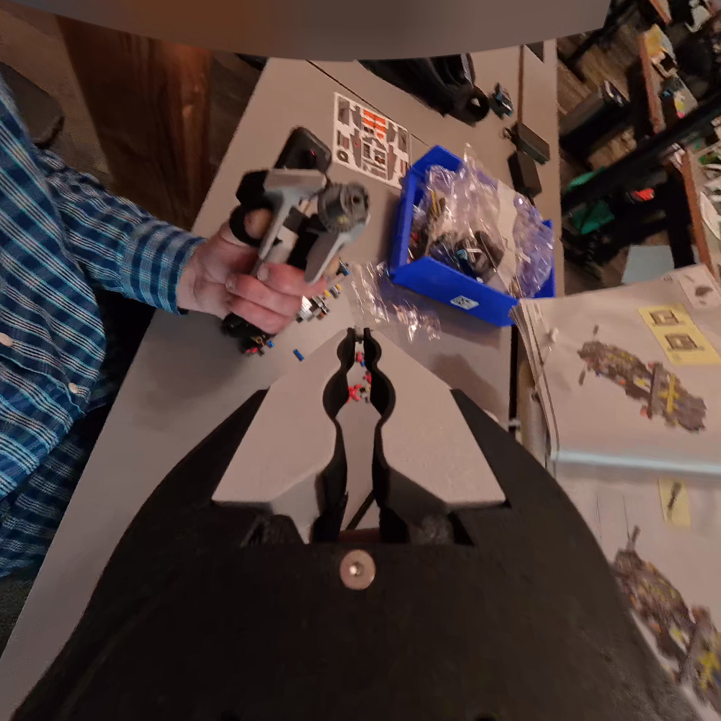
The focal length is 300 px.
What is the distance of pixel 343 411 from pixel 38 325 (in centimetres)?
31.7

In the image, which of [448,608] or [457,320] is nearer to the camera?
[448,608]

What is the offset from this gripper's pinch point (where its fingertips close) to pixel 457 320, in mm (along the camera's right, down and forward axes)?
(178, -60, 405)

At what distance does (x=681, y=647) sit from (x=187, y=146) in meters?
1.02

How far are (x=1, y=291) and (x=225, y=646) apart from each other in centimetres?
34.6

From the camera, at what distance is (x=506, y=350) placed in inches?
23.60

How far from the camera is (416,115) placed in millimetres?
628

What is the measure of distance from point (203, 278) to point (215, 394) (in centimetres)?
13.9

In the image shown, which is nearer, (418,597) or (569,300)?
(418,597)

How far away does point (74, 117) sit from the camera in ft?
3.27

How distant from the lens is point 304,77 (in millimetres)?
514

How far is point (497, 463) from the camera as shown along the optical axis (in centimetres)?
7.2

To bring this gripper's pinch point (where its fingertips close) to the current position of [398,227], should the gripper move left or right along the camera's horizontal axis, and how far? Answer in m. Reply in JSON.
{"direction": "right", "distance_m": 0.062}

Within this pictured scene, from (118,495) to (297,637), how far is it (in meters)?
0.36

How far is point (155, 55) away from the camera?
0.47 metres

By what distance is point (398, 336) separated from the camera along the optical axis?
489 mm

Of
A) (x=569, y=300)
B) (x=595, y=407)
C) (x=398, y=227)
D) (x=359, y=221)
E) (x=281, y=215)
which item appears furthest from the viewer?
(x=398, y=227)

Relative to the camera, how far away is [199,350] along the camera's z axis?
14.04 inches

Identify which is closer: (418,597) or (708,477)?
(418,597)

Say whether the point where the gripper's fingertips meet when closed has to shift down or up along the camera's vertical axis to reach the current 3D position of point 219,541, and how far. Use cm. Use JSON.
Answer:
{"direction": "down", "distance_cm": 4.9}

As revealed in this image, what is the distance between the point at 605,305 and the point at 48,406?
0.61 meters

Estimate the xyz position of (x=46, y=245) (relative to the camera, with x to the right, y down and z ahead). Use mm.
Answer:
(-270, -99, 260)

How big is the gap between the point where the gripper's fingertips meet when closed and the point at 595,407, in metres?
0.29

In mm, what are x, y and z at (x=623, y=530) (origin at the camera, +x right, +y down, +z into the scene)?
(249, 160, 286)

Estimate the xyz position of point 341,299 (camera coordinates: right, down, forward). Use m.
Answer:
(-0.028, -0.093, 0.456)

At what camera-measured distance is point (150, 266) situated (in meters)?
0.29

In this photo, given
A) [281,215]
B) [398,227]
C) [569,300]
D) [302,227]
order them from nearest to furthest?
1. [281,215]
2. [302,227]
3. [569,300]
4. [398,227]
